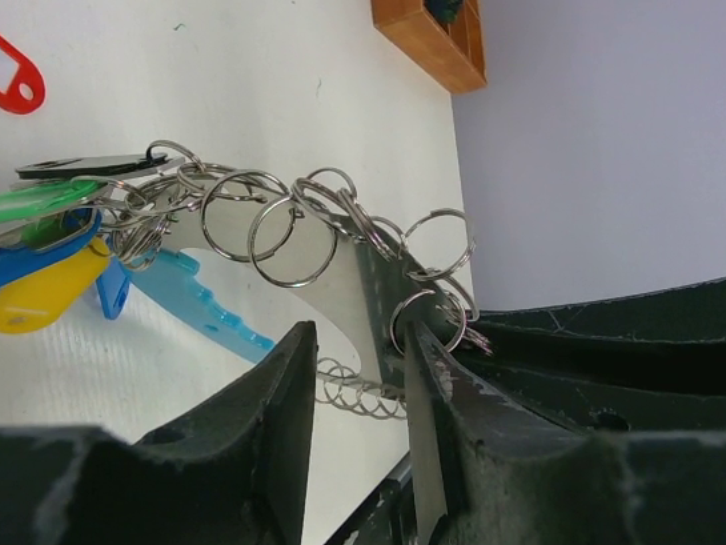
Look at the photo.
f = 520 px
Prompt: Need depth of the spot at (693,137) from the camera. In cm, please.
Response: 62.3 centimeters.

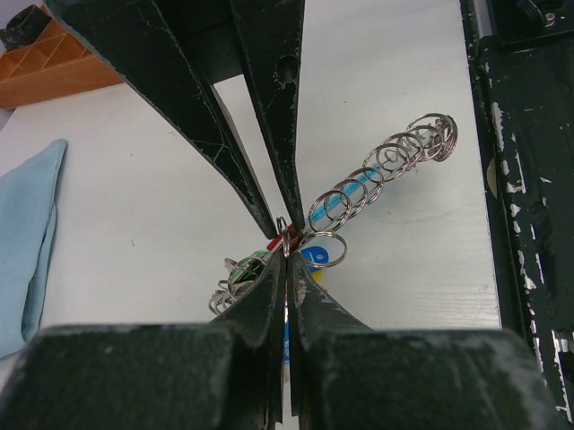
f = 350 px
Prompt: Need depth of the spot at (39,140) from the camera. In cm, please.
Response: 51.2 centimeters.

